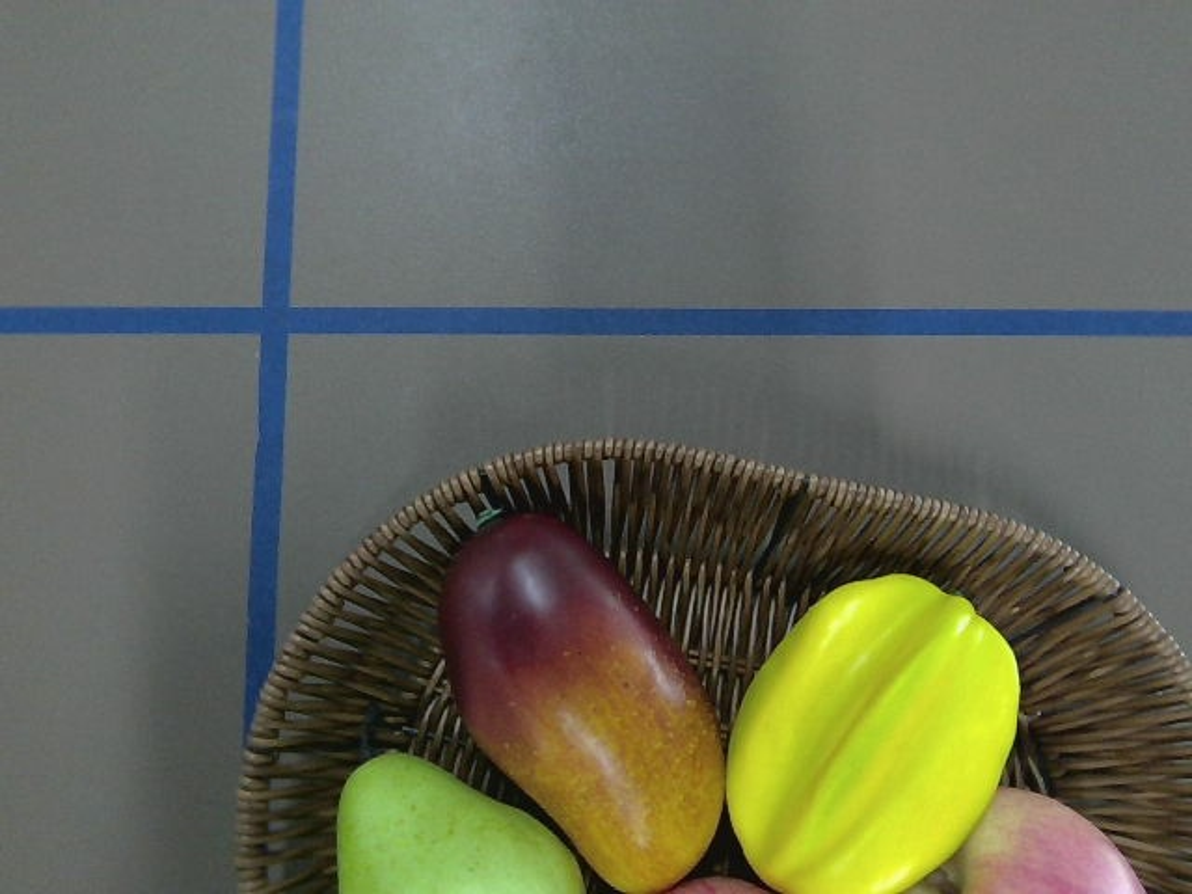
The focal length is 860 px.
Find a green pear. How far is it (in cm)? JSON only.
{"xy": [416, 829], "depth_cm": 26.3}
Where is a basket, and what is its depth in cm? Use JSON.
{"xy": [731, 544], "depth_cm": 29.9}
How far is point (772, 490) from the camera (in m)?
0.282
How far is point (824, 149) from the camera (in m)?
0.367
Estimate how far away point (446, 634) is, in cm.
27.3
